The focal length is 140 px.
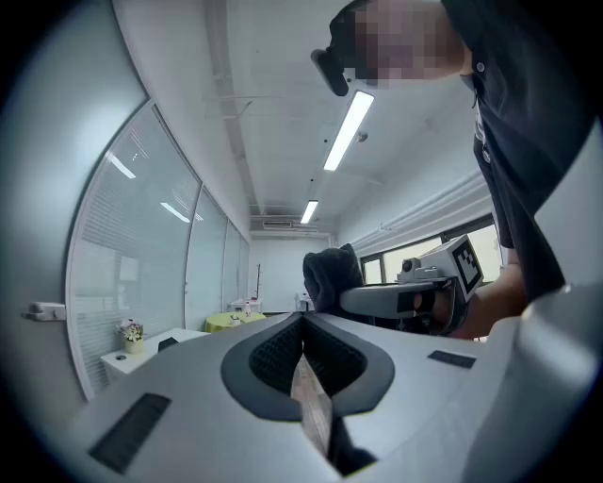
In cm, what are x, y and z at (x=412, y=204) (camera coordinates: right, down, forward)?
(185.2, -65.8, 200.9)

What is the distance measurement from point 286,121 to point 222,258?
8.026 ft

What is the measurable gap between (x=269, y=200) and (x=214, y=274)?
97.65 inches

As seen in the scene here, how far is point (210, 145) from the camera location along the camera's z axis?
1509 mm

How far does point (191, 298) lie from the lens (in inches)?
50.80

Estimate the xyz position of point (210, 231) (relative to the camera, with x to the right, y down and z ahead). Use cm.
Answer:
(-129.0, -16.7, 182.2)

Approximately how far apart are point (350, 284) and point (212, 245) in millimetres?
2212

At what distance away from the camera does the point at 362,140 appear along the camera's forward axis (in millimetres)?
1596

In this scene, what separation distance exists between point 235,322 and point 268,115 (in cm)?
266.1

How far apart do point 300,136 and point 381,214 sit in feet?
7.093

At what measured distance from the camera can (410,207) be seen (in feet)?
6.728

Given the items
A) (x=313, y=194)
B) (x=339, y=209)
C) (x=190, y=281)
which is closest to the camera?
(x=190, y=281)

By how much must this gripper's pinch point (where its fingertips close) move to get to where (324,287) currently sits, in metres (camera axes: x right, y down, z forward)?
(0.015, -0.009, 0.030)

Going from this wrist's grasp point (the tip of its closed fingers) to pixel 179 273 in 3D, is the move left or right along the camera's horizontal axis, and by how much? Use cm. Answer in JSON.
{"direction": "left", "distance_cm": 120.0}

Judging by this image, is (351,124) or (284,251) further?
(284,251)

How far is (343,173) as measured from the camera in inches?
100.87

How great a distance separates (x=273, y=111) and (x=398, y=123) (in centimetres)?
190.4

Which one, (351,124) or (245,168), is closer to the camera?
(351,124)

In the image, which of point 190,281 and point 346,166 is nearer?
point 190,281

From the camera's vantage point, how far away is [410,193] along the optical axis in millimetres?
2035

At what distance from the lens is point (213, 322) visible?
1405 millimetres

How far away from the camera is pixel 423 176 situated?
176.0 cm

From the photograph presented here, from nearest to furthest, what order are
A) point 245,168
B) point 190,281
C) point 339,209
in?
point 190,281 < point 245,168 < point 339,209

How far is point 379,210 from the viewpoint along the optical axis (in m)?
2.787

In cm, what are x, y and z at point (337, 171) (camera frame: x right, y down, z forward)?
(70.1, -140.9, 257.2)

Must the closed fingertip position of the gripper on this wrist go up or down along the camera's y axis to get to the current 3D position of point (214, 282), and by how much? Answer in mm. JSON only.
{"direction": "down", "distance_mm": 531}

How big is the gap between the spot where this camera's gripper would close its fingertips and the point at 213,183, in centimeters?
228.4
